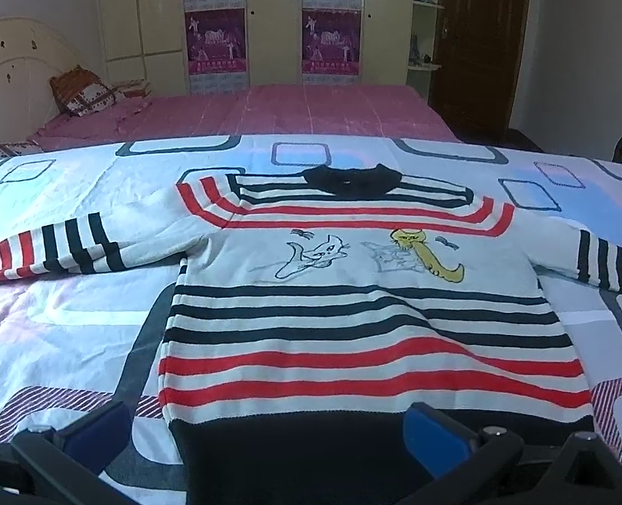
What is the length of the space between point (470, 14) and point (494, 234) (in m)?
3.139

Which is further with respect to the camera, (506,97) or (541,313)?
(506,97)

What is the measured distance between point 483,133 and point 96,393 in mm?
3612

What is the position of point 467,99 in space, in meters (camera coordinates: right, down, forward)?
(1.337, -1.328, 3.245)

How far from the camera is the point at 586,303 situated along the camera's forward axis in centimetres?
44.9

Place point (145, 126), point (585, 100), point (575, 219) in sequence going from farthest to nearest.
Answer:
1. point (585, 100)
2. point (145, 126)
3. point (575, 219)

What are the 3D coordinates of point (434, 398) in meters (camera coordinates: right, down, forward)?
(0.103, 0.116, 0.319)

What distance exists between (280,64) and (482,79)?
1.760 meters

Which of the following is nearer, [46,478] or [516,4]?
[46,478]

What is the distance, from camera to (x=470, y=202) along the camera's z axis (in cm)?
62.3

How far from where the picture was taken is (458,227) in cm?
56.3

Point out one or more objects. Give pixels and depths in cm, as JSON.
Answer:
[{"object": "small striped sweater", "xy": [359, 317], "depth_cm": 39.8}]

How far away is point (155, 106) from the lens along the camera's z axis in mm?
2028

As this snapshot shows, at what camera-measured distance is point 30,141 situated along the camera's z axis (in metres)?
1.370

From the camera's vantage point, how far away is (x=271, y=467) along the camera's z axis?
271mm

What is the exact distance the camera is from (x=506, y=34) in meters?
2.915

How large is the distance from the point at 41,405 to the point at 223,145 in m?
0.602

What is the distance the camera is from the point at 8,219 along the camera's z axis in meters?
0.542
